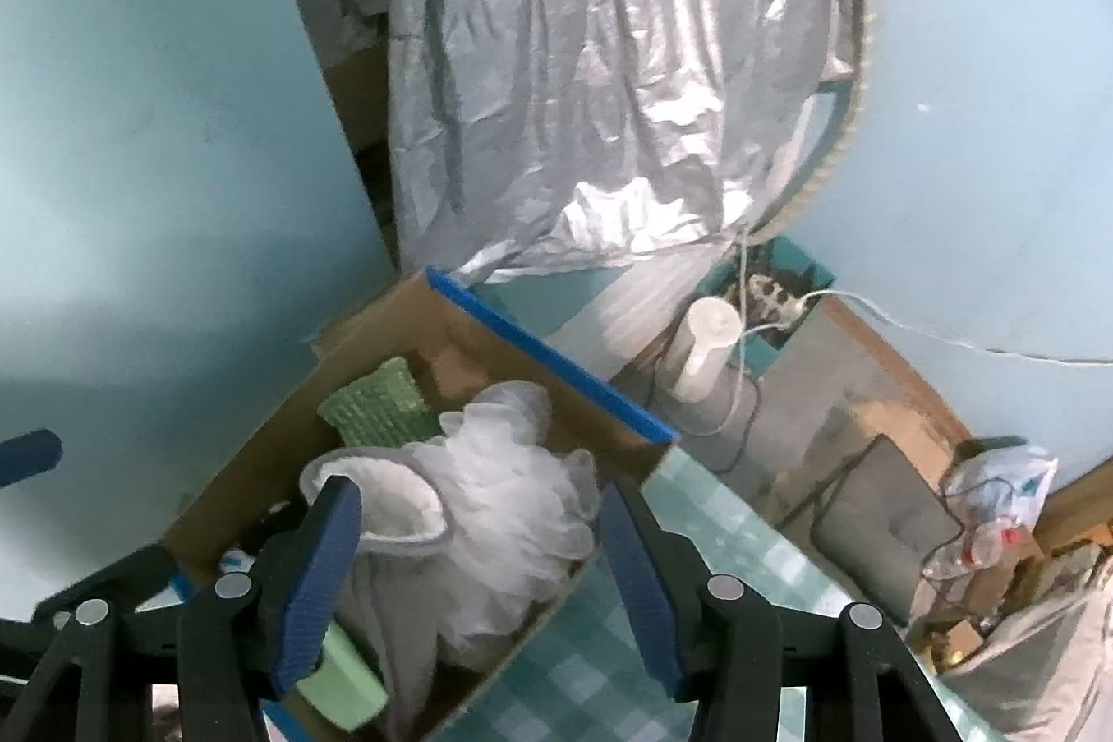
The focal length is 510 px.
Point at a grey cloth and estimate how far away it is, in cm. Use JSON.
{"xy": [883, 520], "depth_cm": 69.4}
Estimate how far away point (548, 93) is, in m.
0.37
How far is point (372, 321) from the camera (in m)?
0.37
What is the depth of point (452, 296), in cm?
38.4
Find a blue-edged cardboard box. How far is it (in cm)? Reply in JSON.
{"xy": [491, 343], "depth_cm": 38.5}
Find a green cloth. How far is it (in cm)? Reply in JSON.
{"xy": [381, 409], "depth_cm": 38.1}
